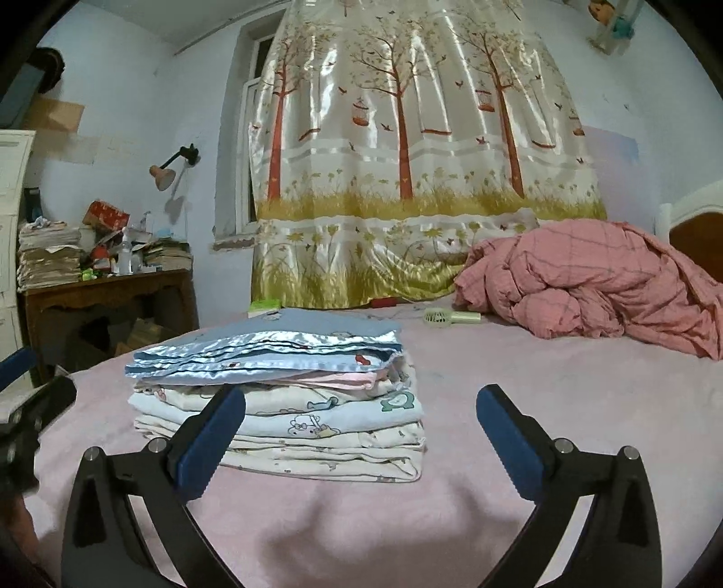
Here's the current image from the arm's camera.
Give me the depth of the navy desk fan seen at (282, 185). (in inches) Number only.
Not in this picture.
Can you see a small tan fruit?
No.
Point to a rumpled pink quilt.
(588, 290)
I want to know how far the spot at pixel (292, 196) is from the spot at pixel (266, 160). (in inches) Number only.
8.5
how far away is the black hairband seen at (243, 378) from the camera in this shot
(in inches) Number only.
No black hairband in this image.
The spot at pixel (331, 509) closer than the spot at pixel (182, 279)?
Yes.
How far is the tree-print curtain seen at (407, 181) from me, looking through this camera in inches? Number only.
37.1
